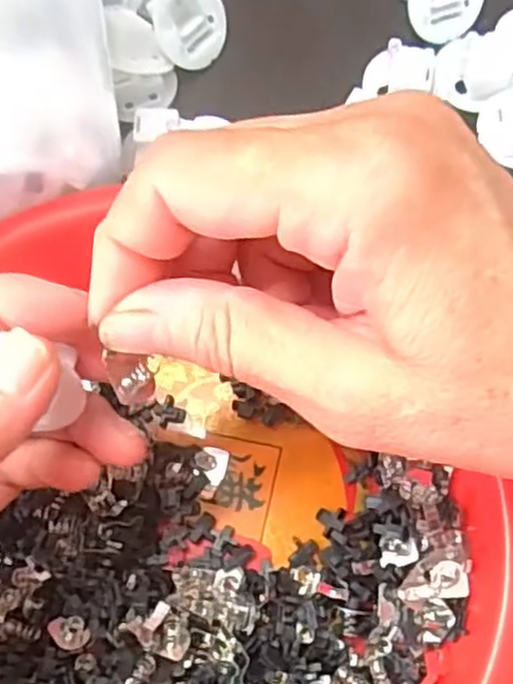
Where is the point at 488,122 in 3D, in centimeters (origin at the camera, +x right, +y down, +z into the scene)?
(9.1, -8.5, 28.8)

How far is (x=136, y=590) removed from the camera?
0.228 metres

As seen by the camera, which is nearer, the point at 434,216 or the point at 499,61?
the point at 434,216

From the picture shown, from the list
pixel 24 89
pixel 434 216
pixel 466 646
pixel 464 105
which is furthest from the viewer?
pixel 464 105

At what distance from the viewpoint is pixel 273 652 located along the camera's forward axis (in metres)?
0.221

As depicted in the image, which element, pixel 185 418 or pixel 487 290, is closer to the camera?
pixel 487 290

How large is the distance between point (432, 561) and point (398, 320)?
0.123m

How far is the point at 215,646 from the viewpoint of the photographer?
223 mm

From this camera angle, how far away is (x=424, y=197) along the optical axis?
13.1cm

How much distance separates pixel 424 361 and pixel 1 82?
6.82 inches

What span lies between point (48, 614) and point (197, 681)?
52mm

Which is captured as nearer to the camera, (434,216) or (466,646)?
(434,216)

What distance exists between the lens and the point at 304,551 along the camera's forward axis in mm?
239

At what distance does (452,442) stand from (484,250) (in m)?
0.038

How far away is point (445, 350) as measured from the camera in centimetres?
13.5

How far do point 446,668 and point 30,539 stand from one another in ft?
0.454

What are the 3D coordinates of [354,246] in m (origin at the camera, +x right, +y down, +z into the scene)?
(0.018, -0.017, 0.134)

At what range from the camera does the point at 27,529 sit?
239mm

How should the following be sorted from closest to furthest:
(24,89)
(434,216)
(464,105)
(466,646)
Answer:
(434,216) → (466,646) → (24,89) → (464,105)

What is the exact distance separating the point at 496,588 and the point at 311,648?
6.1cm

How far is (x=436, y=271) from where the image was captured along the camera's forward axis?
0.132 meters

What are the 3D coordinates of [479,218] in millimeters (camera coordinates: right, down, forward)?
(41, -23, 134)

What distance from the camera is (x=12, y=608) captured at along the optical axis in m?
0.228
